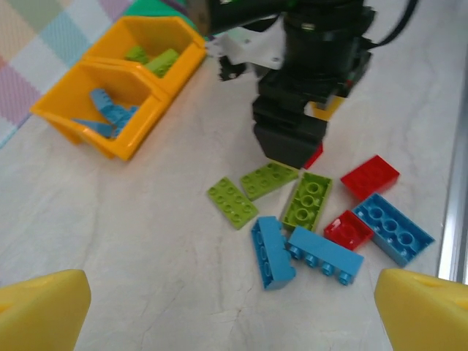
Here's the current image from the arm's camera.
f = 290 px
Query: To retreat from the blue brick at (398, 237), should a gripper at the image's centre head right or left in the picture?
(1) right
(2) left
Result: 2
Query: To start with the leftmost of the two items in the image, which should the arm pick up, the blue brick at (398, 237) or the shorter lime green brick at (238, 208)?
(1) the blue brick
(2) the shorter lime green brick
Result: 2
